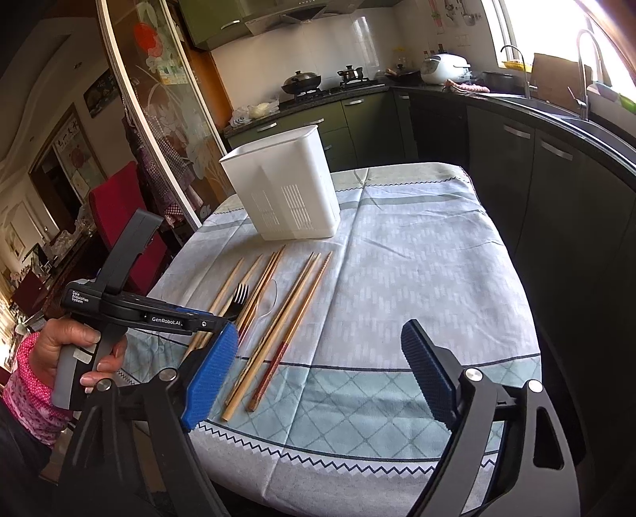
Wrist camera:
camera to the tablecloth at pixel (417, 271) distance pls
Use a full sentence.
The tablecloth at pixel (417, 271) is at a depth of 26.8 cm.
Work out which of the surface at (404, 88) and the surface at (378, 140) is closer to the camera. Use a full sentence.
Weighing the surface at (404, 88) against the surface at (378, 140) for camera distance, the nearer is the surface at (404, 88).
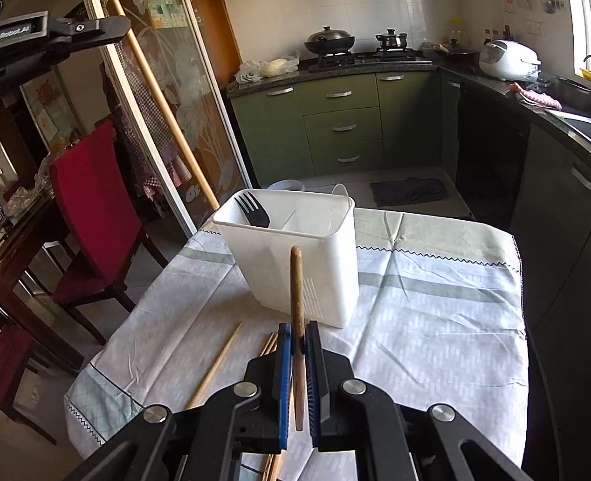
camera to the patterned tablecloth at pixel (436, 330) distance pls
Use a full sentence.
The patterned tablecloth at pixel (436, 330) is at a depth of 30.5 cm.
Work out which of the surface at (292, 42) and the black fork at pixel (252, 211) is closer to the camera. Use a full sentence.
Weighing the surface at (292, 42) against the black fork at pixel (252, 211) for camera distance, the nearer is the black fork at pixel (252, 211).
